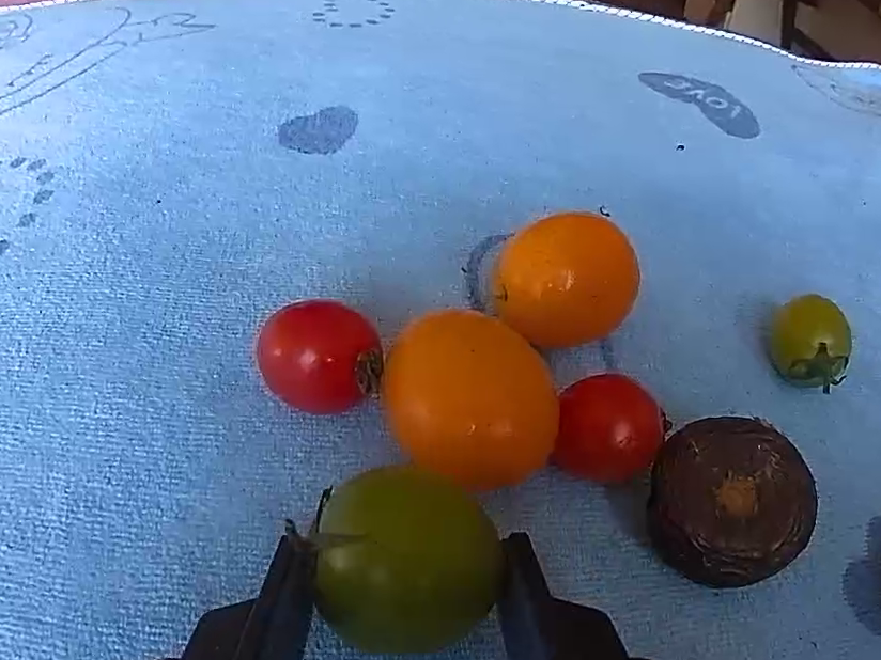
Operator: Working right-to-left across the frame, which of the dark brown fruit at (733, 498) and the orange fruit at (466, 391) gets handled last, the dark brown fruit at (733, 498) or the orange fruit at (466, 391)?
1: the orange fruit
2: the dark brown fruit
Robot: 1
Operator: Which direction, right or left in the image, do you nudge the dark brown fruit at (733, 498) to move it farther from the green tomato at (407, 555)?
1: right
2: left
Robot: 1
